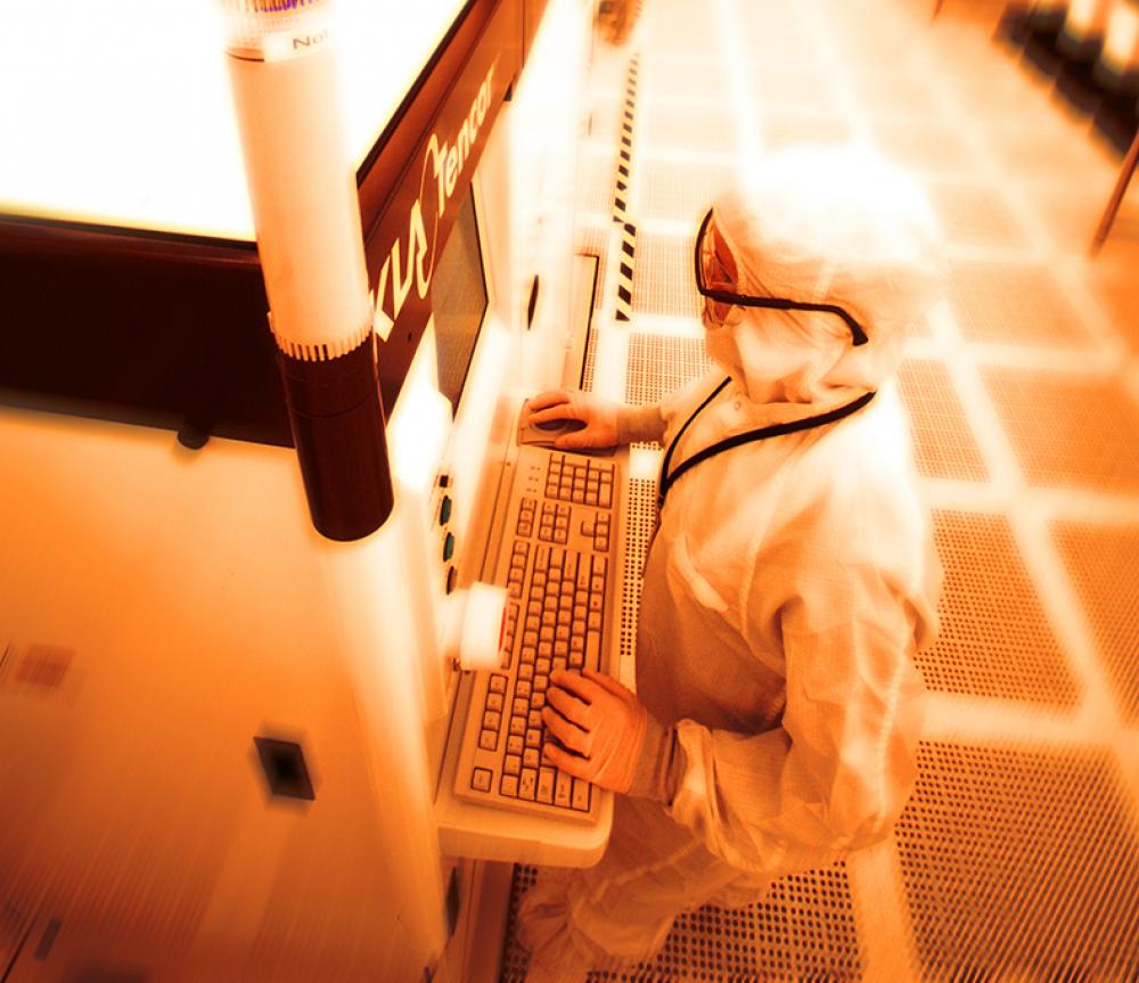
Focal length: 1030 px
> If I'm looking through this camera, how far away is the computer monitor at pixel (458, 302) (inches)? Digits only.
44.4
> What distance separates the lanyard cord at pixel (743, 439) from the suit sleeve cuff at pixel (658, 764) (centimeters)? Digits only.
36.8
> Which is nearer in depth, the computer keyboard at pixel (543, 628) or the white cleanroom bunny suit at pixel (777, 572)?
white cleanroom bunny suit
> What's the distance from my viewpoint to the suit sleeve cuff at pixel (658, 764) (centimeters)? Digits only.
113.1
